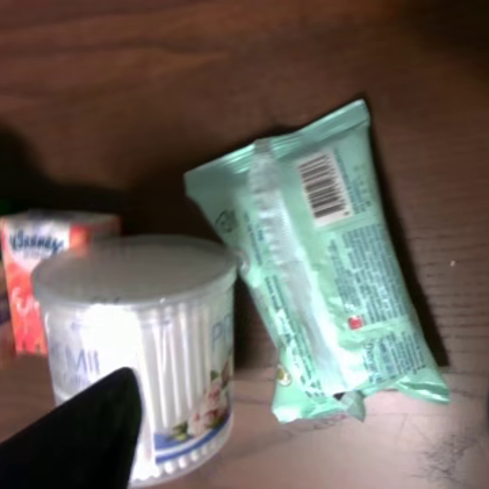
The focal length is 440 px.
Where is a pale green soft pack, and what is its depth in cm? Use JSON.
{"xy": [285, 196], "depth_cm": 18.1}
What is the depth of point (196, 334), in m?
0.168
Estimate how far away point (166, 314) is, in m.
0.159
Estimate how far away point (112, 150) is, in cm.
22.0
